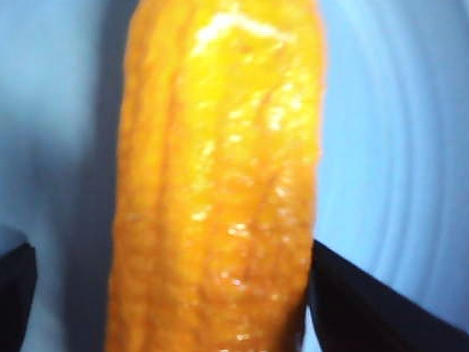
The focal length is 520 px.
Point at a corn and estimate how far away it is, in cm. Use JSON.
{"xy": [214, 200], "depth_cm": 10.4}
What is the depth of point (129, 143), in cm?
11.3
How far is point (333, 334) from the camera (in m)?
0.103
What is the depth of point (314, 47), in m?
0.114
